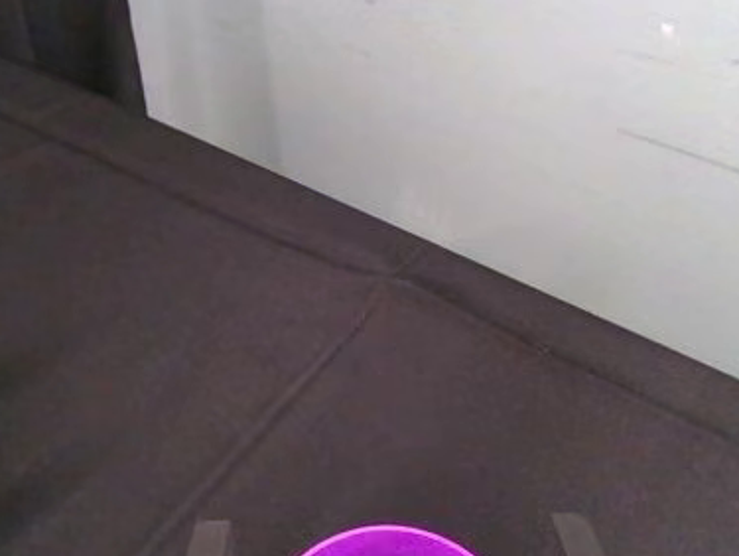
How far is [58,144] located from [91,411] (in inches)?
9.07

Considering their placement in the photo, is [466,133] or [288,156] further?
[288,156]

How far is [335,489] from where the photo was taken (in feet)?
1.07

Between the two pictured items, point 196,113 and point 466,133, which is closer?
point 466,133

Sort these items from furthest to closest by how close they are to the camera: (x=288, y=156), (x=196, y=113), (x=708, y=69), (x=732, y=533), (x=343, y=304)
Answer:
(x=196, y=113) → (x=288, y=156) → (x=708, y=69) → (x=343, y=304) → (x=732, y=533)

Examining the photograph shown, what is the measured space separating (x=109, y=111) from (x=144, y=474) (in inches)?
11.97

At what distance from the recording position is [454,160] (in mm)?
748

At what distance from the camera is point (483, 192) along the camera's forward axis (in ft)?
2.45

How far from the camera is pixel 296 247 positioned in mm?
439

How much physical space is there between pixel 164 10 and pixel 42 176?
0.46 meters

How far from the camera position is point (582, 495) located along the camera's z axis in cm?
32.9

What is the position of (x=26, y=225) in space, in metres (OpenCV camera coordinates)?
(-0.201, -0.030, 0.446)

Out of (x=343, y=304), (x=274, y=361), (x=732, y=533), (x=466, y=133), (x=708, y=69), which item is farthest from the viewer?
(x=466, y=133)

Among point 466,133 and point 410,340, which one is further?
point 466,133

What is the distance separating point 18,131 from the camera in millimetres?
518

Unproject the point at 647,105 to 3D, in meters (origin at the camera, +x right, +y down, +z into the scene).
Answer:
(0.213, -0.132, 0.606)

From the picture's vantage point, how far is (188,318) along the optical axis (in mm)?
396

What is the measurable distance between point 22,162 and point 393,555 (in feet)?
1.27

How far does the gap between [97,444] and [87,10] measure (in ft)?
1.75

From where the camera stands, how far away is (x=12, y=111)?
53.7 cm

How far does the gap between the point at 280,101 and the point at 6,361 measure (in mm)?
535

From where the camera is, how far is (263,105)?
2.844 feet

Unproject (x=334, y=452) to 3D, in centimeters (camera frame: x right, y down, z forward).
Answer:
(-1.6, 7.7, 34.0)
